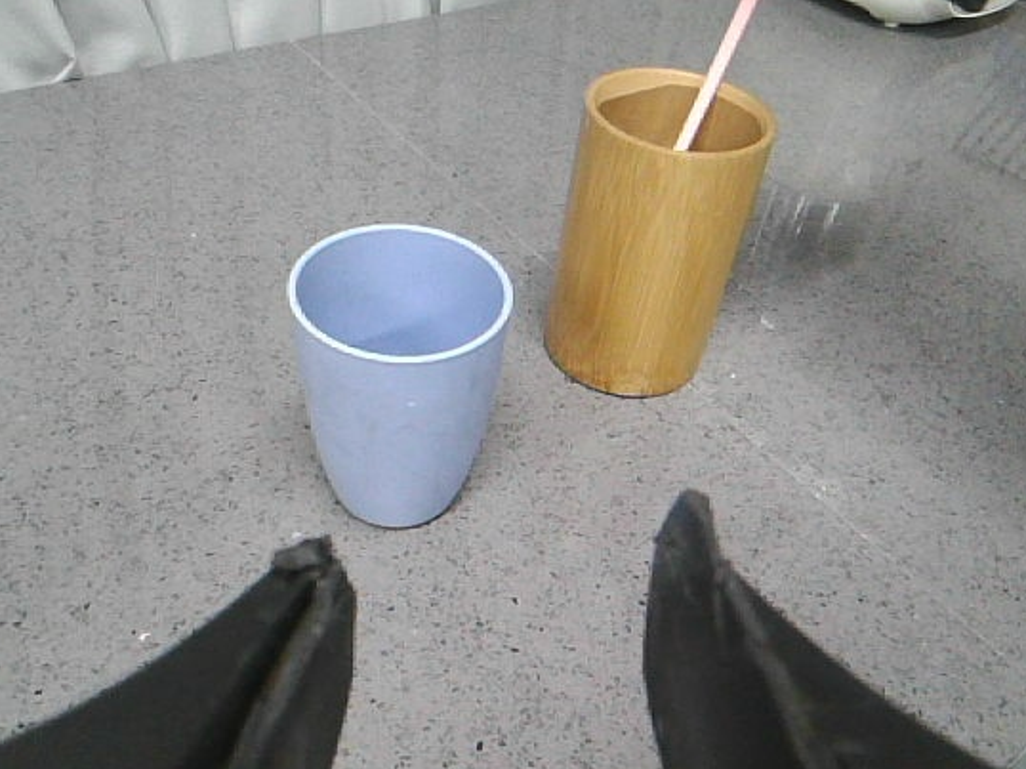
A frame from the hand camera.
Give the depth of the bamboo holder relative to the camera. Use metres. Roughly 0.384 m.
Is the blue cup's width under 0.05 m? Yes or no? No.
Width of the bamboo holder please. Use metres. 0.076 m or so.
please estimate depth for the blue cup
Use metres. 0.374 m.
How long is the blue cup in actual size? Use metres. About 0.117 m, I think.
